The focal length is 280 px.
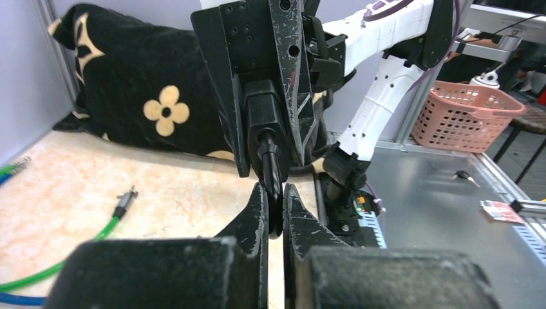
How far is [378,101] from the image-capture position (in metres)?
0.507

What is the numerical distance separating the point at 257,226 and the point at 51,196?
663 mm

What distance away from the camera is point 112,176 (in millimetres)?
631

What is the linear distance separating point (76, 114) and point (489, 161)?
124.9 centimetres

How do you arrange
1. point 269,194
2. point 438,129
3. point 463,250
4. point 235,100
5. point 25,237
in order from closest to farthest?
point 269,194
point 235,100
point 25,237
point 463,250
point 438,129

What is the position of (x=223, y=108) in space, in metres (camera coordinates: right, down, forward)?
(-0.036, -0.031, 0.188)

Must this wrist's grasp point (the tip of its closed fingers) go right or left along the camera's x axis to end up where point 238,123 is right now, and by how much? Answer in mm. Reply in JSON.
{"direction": "left", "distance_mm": 25}

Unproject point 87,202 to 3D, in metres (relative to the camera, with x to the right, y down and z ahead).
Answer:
(-0.389, 0.098, 0.564)

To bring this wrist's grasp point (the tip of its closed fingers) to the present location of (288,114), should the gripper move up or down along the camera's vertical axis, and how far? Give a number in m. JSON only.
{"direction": "up", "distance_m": 0.045}

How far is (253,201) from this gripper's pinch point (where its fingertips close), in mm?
37

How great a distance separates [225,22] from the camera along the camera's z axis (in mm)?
206

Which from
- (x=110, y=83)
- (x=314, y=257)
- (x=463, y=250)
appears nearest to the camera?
(x=314, y=257)

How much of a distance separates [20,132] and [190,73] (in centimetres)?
46.6

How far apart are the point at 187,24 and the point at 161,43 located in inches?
5.57

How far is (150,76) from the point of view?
61.4 centimetres

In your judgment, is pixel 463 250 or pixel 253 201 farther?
pixel 463 250

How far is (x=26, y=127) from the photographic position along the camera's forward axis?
69.5 centimetres

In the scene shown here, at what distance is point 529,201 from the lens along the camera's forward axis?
70.8 centimetres

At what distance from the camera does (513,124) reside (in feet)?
5.580

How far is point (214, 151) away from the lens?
68.7 centimetres

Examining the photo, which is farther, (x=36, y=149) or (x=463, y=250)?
(x=36, y=149)

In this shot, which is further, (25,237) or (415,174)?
(415,174)

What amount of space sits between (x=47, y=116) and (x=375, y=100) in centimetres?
84.3

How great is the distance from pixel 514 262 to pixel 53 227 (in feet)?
2.999

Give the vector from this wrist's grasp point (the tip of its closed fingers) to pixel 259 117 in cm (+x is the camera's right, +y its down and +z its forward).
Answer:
(-1.1, -4.1, 1.7)

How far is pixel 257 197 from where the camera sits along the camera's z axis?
12.0 cm

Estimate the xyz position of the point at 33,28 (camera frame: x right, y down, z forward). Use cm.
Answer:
(-60.3, -31.3, 68.0)
